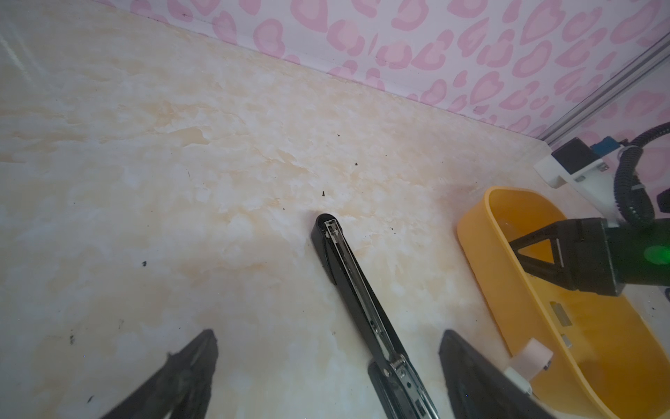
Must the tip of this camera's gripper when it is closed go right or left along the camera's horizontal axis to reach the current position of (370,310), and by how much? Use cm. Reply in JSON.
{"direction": "right", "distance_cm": 4.1}

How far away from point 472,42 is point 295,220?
50.8 centimetres

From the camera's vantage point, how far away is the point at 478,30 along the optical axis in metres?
0.456

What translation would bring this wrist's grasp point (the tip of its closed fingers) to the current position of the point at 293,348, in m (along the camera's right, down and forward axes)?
(-0.028, 0.062, 0.108)

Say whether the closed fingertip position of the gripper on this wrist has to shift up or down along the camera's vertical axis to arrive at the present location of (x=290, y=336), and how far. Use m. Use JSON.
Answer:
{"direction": "down", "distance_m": 0.053}

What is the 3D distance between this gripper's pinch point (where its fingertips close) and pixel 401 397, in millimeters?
145

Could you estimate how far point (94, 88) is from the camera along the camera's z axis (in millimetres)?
269

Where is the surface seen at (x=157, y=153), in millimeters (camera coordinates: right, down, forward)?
(-183, -56, 253)

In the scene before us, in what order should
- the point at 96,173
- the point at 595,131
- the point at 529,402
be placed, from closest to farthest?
the point at 529,402 < the point at 96,173 < the point at 595,131

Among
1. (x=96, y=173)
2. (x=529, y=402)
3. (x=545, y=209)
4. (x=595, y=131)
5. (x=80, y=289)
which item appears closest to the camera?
(x=529, y=402)

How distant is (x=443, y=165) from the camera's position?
424mm

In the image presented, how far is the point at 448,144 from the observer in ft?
1.553

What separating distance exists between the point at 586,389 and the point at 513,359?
5.3 centimetres

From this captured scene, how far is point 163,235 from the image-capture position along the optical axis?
0.214 meters

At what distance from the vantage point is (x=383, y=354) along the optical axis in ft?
0.656

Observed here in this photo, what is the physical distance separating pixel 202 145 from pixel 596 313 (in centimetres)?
53.9

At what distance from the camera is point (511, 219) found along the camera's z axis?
0.379 metres

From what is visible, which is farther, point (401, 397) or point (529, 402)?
point (401, 397)

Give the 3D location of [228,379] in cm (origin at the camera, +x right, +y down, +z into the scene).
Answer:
(-7.4, 12.1, 17.8)

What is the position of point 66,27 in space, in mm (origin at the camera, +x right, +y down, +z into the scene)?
(-336, -221, 303)

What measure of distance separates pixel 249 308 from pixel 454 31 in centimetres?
56.9

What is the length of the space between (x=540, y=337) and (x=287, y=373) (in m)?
0.248

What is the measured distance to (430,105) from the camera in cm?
57.7

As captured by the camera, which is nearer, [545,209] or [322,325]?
[322,325]

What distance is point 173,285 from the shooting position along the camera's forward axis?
197 mm

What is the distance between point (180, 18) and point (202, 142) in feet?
0.897

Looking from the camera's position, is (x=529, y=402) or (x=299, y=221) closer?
(x=529, y=402)
